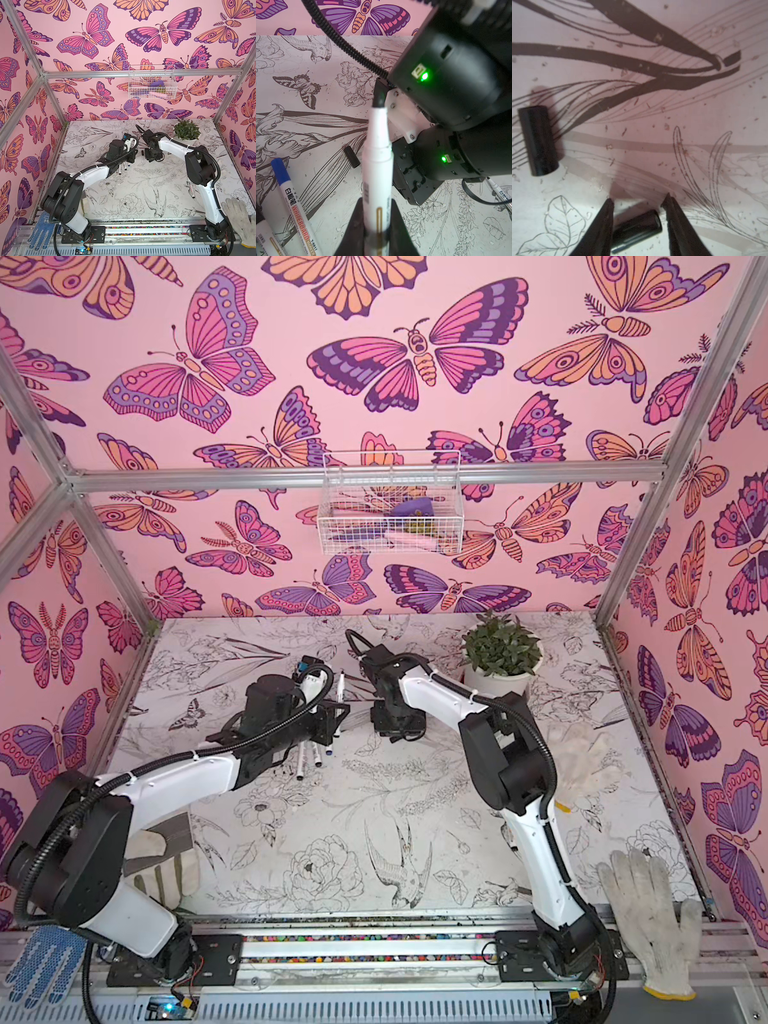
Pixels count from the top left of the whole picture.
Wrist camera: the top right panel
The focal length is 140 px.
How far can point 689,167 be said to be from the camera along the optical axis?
0.296ft

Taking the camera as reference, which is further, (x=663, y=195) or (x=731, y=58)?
(x=663, y=195)

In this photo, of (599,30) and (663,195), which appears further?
(663,195)

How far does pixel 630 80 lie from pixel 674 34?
0.098ft

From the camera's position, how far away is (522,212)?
0.10 metres

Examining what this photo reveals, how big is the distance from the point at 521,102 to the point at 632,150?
0.220 feet

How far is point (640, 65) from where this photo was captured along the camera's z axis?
7.4cm

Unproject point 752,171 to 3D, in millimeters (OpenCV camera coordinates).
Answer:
(70, 25, 91)

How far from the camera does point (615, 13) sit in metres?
0.07

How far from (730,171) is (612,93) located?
0.09 meters

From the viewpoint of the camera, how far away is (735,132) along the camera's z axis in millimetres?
84

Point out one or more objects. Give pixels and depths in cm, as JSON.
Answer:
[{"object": "black pen cap", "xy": [638, 226], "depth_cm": 9.6}]

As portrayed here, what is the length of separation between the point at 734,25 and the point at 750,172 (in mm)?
79

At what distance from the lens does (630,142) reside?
0.282 feet

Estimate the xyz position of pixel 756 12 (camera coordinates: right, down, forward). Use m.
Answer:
(0.056, -0.052, 0.068)

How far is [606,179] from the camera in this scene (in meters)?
0.09

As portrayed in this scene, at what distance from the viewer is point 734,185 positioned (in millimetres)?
93
